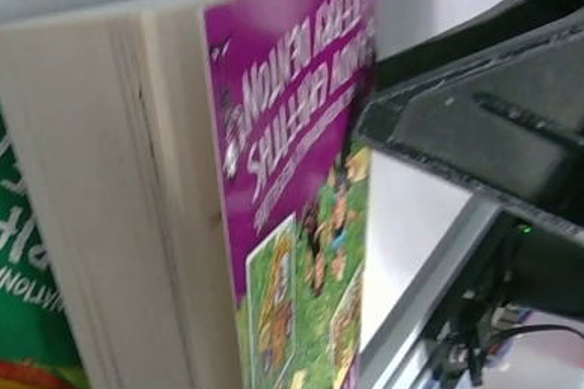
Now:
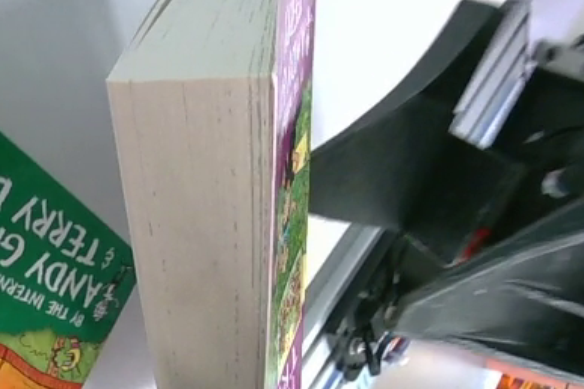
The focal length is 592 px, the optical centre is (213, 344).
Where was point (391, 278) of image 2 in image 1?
[502, 276]
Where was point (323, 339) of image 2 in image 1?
[421, 346]
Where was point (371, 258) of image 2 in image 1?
[480, 252]
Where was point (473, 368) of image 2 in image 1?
[572, 369]
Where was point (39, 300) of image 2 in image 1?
hidden
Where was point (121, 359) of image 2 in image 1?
hidden
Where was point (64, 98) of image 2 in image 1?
hidden
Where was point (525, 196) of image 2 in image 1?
out of view
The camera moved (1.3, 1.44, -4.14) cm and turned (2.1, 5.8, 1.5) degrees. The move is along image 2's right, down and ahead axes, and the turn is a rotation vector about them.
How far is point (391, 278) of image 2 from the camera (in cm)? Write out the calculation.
Match in image 1: (502, 276)
Lens distortion: small
With the camera's turn undone = (502, 276) rotated by (-2.1, -5.8, -1.5) degrees = (429, 294)
Parallax in x = 429 - 391 = 38 px
Pixels from centre = 429 - 213 = 216 px
Depth = (focal length × move right - pixels from centre × move ahead) / parallax = (592 × 1.3 - 216 × (-4.14)) / 38 = (769.6 - (-894.24)) / 38 = 1663.84 / 38 = 43.8 cm
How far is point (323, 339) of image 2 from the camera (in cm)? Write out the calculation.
Match in image 1: (421, 346)
Lens distortion: small
With the camera's turn undone = (421, 346) rotated by (-2.1, -5.8, -1.5) degrees = (356, 363)
Parallax in x = 356 - 323 = 33 px
Pixels from centre = 356 - 213 = 143 px
Depth = (focal length × move right - pixels from centre × move ahead) / parallax = (592 × 1.3 - 143 × (-4.14)) / 33 = (769.6 - (-592.02)) / 33 = 1361.62 / 33 = 41.3 cm
